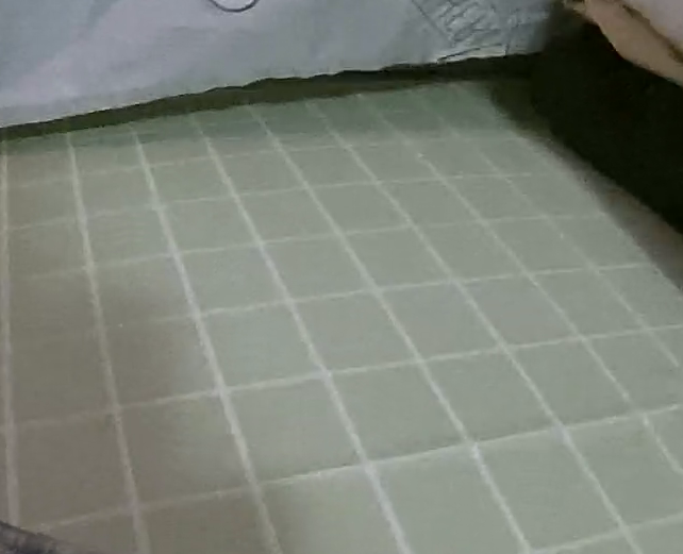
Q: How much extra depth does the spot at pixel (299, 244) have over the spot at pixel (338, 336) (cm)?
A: Approx. 4.8 centimetres.
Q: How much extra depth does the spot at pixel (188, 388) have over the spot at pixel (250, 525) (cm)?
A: Approx. 4.5 centimetres.
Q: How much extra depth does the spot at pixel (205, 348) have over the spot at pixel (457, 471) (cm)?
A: Approx. 3.8 centimetres.
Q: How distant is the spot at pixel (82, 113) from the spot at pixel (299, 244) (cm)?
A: Approx. 16.8 centimetres.
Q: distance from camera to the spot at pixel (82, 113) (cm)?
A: Approx. 42.4 centimetres.
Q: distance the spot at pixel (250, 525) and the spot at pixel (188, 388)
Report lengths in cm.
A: Approx. 6.3 centimetres.
